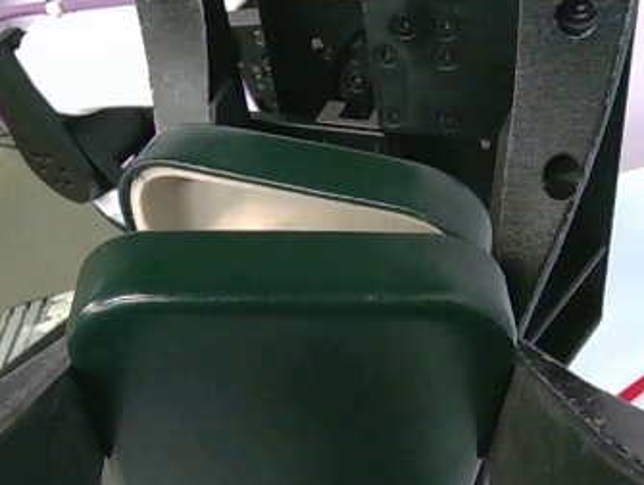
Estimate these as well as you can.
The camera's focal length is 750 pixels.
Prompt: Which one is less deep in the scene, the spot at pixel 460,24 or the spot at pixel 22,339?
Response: spot at pixel 460,24

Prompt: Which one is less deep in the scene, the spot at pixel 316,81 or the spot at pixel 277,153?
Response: spot at pixel 277,153

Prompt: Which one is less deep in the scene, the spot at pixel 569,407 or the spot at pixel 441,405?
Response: spot at pixel 569,407

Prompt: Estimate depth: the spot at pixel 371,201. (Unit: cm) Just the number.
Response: 13.0

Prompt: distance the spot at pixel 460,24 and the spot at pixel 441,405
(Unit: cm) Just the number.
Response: 9.7

